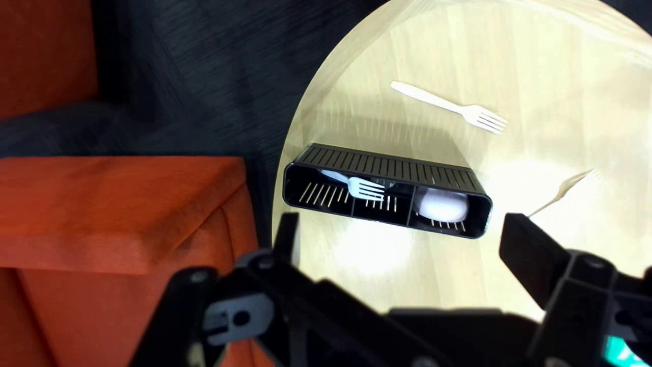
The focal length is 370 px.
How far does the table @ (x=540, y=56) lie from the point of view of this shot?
469 millimeters.
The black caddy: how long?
258 millimeters.
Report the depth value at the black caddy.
518 millimeters.
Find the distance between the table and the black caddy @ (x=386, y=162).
232 millimeters.
